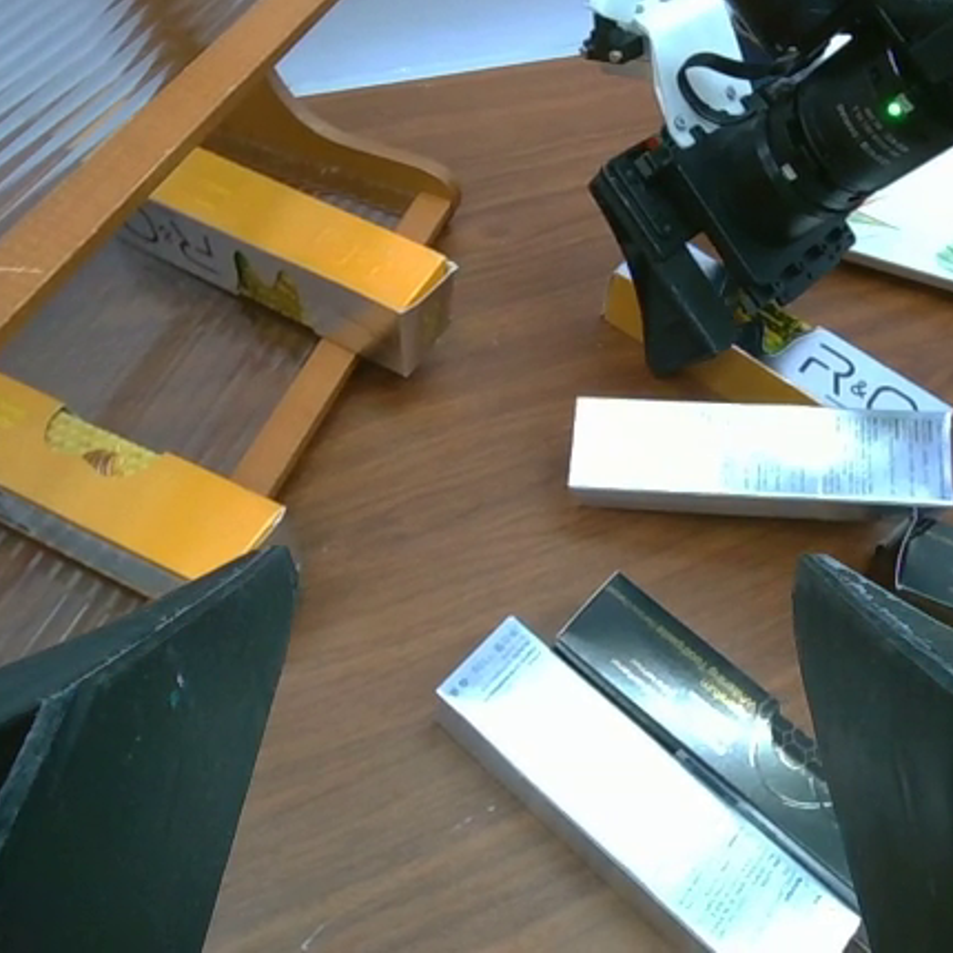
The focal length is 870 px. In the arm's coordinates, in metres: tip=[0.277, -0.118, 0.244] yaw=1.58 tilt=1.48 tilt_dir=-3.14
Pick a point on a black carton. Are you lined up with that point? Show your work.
Black carton: at (630, 648)
Going straight down, the gripper lands at: (498, 844)
Gap right in the picture: about 0.047 m
Gap up in the picture: about 0.063 m
Picture right, in the arm's axes = (cos(yaw), sin(yaw)) = (cos(1.58), sin(1.58)) = (-0.009, 1.000)
Picture up, in the arm's axes = (-sin(yaw), cos(yaw)) = (-1.000, -0.009)
Move = gap right * picture right + gap up * picture up = 0.047 * (-0.009, 1.000) + 0.063 * (-1.000, -0.009) = (-0.063, 0.046) m
New position = tip + move = (0.277, -0.118) + (-0.063, 0.046) = (0.214, -0.072) m
Distance to move = sqrt((-0.063)^2 + 0.046^2) = 0.078 m
Lined up (within 0.02 m)? 0.078 >= 0.02, so no
